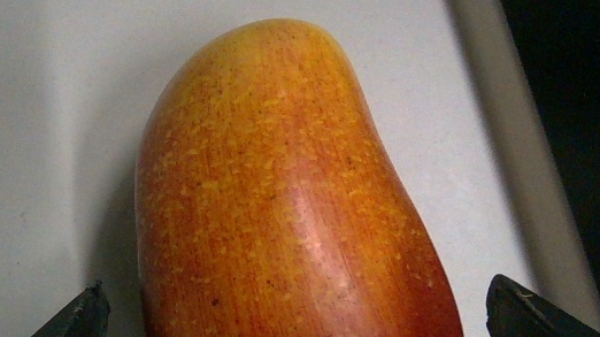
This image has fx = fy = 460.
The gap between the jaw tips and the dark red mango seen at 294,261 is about 3.2 cm.
